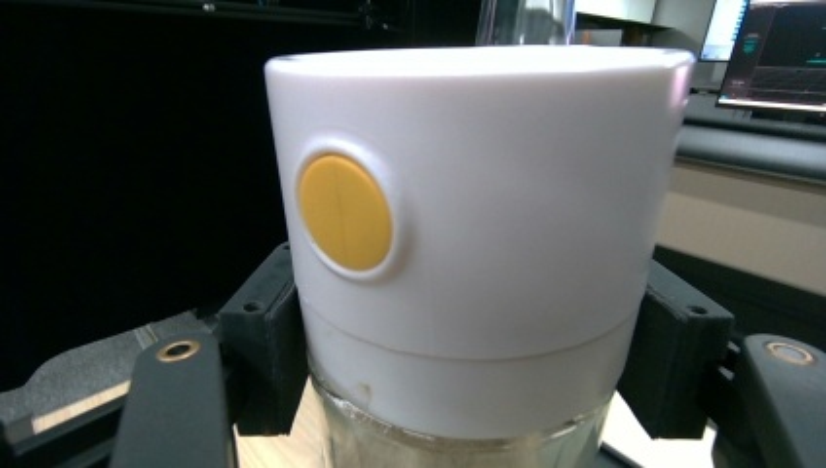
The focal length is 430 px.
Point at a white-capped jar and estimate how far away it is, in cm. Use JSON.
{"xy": [478, 242], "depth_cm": 5.4}
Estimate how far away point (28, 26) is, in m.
0.88
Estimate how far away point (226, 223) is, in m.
1.35
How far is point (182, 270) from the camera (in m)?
1.29
